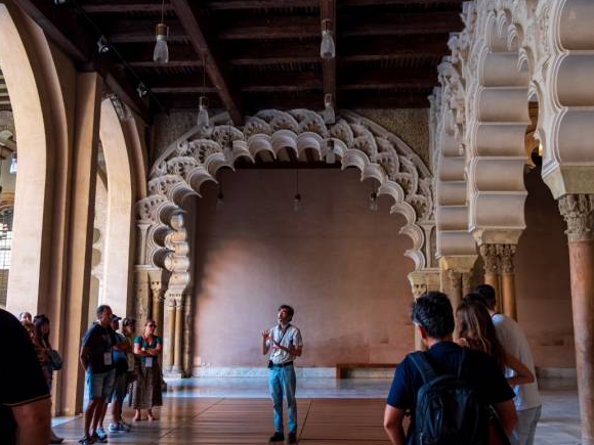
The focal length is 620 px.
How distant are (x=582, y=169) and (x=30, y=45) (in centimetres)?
595

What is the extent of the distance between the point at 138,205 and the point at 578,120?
7.74 m

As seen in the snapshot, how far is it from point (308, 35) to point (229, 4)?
1.16 m

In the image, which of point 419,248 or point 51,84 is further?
point 419,248

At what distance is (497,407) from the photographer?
2095 mm

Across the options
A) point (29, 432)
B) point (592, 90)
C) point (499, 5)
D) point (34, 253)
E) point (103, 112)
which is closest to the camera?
point (29, 432)

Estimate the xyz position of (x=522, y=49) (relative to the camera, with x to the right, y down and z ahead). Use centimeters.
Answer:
(177, -135, 485)

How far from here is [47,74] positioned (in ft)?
24.3

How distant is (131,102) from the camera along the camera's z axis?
975cm

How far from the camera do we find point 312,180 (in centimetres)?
1494

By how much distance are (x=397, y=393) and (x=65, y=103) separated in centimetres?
673

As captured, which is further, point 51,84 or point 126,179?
point 126,179

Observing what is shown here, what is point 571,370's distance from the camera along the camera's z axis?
1310 cm

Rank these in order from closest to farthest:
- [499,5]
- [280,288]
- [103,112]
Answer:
[499,5] → [103,112] → [280,288]

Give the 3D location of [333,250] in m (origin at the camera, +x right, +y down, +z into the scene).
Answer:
(0.86, 0.65, 14.60)

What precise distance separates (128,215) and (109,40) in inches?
121

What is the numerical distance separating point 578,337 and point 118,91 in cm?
729

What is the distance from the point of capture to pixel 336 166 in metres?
14.9

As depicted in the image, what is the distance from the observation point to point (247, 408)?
26.3 ft

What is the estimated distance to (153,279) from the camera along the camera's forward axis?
10321 millimetres

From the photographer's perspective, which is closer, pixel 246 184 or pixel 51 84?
pixel 51 84

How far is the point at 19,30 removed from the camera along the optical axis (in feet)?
22.4

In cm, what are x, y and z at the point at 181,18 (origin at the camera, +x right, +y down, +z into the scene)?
(-129, -228, 700)
